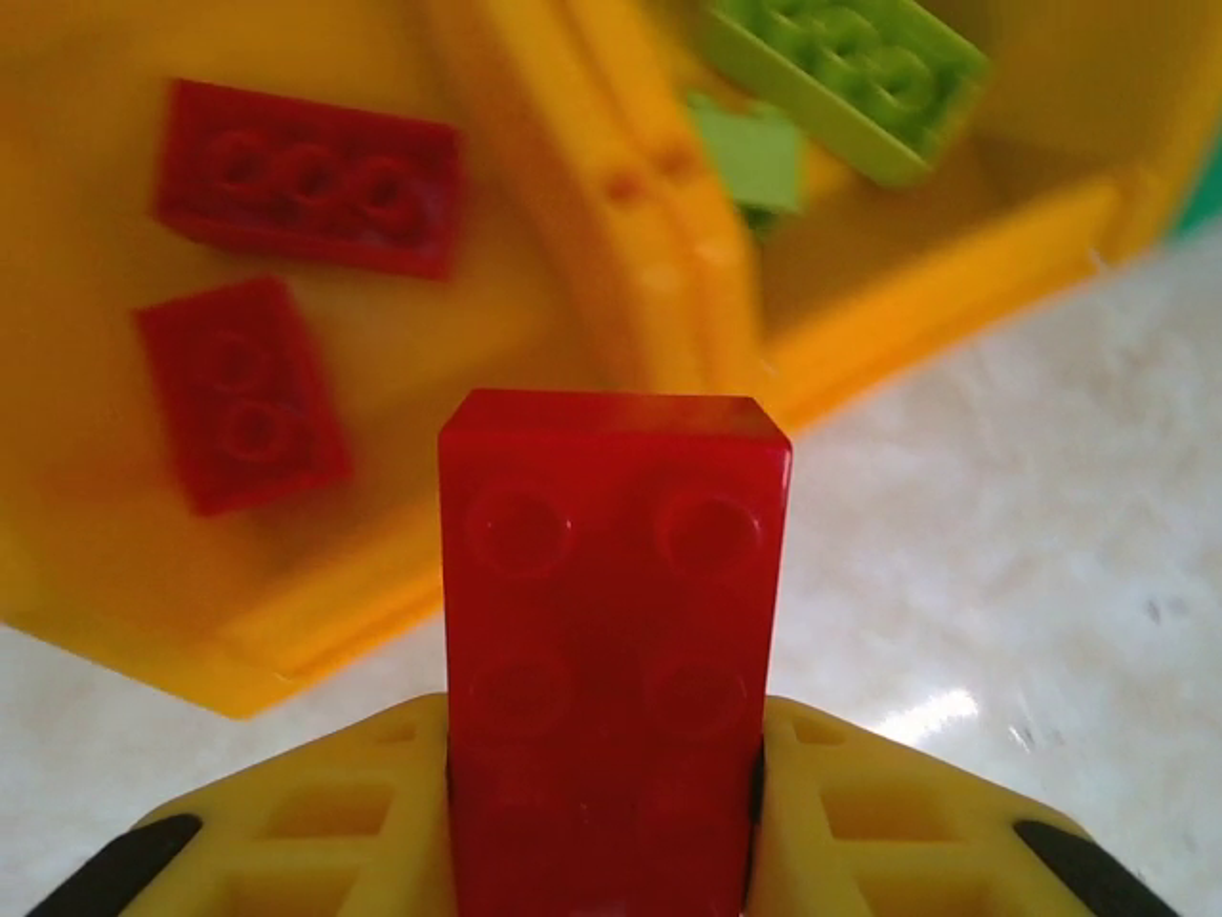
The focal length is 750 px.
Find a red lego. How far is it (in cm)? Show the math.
Position in the image: (613, 524)
Edge pixels: (449, 654), (768, 654)
Size in the image = 768 - 449 = 319 px
Physical size ≈ 3.1 cm
Distance = focal length · physical size / size in the image = 750 · 3.1 / 319 = 7.3 cm
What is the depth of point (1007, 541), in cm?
21.0
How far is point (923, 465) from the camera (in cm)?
20.8
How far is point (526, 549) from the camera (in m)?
0.070
